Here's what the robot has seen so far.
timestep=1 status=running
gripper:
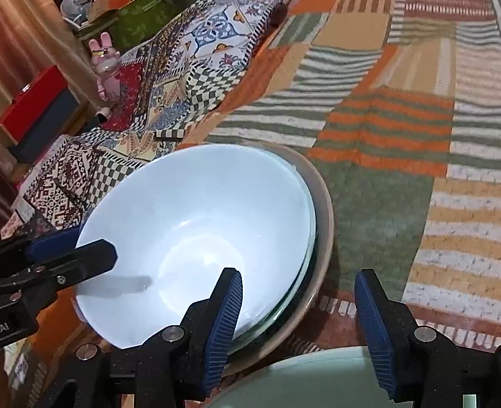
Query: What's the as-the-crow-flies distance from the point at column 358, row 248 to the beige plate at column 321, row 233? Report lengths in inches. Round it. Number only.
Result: 2
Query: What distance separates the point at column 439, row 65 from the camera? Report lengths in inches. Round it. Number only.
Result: 11
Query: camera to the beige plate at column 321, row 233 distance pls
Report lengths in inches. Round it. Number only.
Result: 6
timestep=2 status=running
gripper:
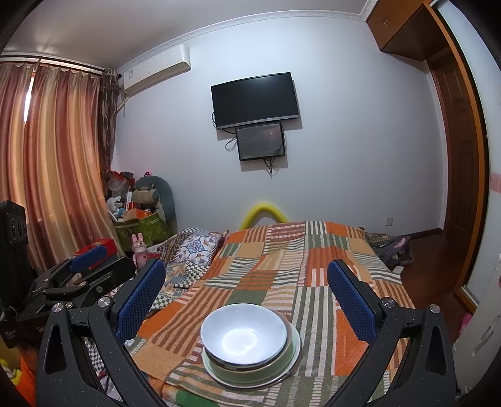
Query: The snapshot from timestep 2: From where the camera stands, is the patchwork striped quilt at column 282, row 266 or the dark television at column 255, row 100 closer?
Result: patchwork striped quilt
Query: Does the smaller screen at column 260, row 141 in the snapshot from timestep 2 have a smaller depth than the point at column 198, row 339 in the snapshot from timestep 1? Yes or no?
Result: no
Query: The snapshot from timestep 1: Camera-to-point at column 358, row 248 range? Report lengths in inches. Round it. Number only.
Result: 7
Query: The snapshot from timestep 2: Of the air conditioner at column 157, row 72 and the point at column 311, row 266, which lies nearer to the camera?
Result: point at column 311, row 266
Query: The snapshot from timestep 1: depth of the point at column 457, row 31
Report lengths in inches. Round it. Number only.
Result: 13
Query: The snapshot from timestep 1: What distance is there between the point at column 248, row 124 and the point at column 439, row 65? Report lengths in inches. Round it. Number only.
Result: 10
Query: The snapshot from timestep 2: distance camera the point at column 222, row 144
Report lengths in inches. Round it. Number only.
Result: 66
